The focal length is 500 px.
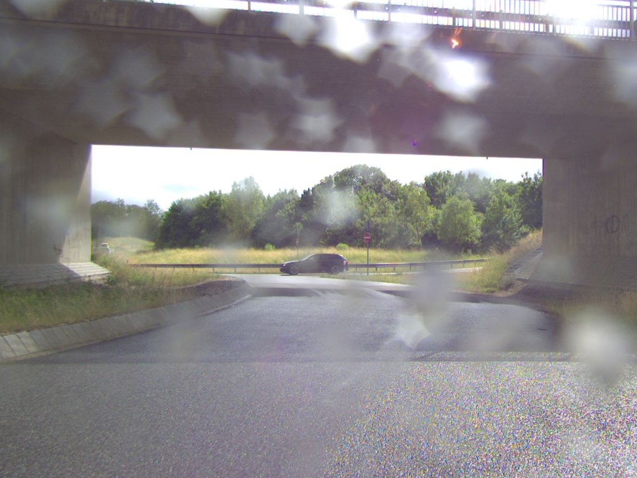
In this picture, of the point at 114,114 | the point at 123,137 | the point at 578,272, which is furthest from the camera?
the point at 123,137

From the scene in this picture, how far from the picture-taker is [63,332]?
751 centimetres

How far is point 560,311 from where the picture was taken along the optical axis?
11425mm

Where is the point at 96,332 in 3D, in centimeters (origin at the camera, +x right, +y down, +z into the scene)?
(-330, 135, 778)

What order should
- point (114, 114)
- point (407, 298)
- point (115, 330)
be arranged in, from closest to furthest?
point (115, 330) < point (407, 298) < point (114, 114)

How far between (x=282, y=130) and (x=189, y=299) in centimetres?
898

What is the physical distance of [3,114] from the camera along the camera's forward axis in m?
15.6

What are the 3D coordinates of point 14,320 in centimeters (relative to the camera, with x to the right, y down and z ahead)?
(-434, 113, 757)

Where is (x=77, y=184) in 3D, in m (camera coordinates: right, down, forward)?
(-9.75, -2.15, 21.36)

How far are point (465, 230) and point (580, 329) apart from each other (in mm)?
54437

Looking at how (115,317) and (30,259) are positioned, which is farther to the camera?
(30,259)

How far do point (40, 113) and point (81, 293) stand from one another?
337 inches

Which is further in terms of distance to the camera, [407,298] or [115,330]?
[407,298]

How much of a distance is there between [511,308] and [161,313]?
821 cm

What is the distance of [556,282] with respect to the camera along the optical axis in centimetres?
1944

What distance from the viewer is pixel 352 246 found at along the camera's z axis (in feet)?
175

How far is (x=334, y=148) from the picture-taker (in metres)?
21.8

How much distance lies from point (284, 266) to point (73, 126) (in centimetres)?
2388

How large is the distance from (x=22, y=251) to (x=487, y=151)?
18.3 metres

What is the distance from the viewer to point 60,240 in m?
19.7

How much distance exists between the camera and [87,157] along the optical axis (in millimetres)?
22269

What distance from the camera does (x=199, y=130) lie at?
18.5m

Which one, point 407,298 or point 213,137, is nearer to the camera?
point 407,298
